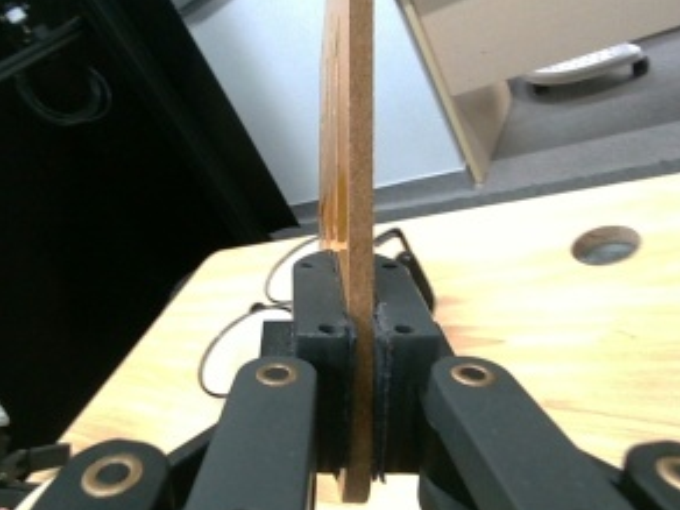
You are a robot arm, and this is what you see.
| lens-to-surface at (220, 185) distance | 1.70 m |
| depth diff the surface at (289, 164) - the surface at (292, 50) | 0.33 m |
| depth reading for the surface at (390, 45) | 1.52 m |
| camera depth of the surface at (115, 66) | 1.53 m |
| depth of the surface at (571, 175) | 1.51 m |
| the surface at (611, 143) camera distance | 1.53 m |
